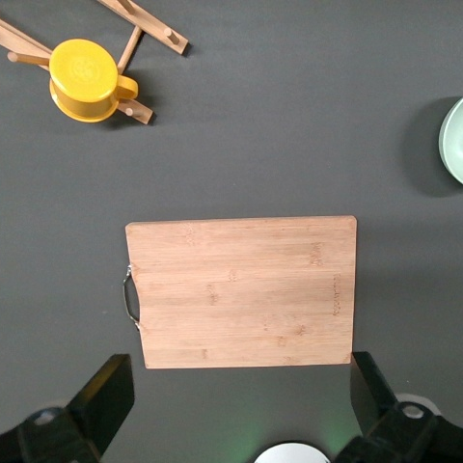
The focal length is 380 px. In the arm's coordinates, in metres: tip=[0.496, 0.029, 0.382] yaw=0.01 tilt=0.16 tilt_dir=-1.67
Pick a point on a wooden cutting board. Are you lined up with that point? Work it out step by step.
Wooden cutting board: pixel (242, 291)
Spot straight below the gripper: (263, 213)
Gap right in the image ≈ -0.034 m
Gap up in the image ≈ -0.117 m
Image right, in the arm's axes = (cos(yaw), sin(yaw)) = (cos(0.01), sin(0.01)) = (1.000, 0.010)
Image up, in the arm's axes = (-sin(yaw), cos(yaw)) = (-0.010, 1.000)
Move = gap right × image right + gap up × image up = -0.034 × (1.000, 0.010) + (-0.117) × (-0.010, 1.000) = (-0.033, -0.117) m
New position = tip + move = (0.496, 0.029) + (-0.033, -0.117) = (0.463, -0.088) m
Distance to move = √((-0.033)² + (-0.117)²) = 0.122 m
Lined up (within 0.02 m)? 0.122 ≥ 0.02, so no
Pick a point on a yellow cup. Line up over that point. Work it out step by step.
Yellow cup: pixel (86, 84)
Spot straight below the gripper: (263, 213)
Gap right in the image ≈ -0.183 m
Gap up in the image ≈ 0.166 m
Image right, in the arm's axes = (cos(yaw), sin(yaw)) = (cos(0.01), sin(0.01)) = (1.000, 0.010)
Image up, in the arm's axes = (-sin(yaw), cos(yaw)) = (-0.010, 1.000)
Move = gap right × image right + gap up × image up = -0.183 × (1.000, 0.010) + 0.166 × (-0.010, 1.000) = (-0.185, 0.164) m
New position = tip + move = (0.496, 0.029) + (-0.185, 0.164) = (0.311, 0.193) m
Distance to move = √((-0.185)² + 0.164²) = 0.247 m
Lined up to begin with (within 0.02 m)? 0.247 ≥ 0.02, so no
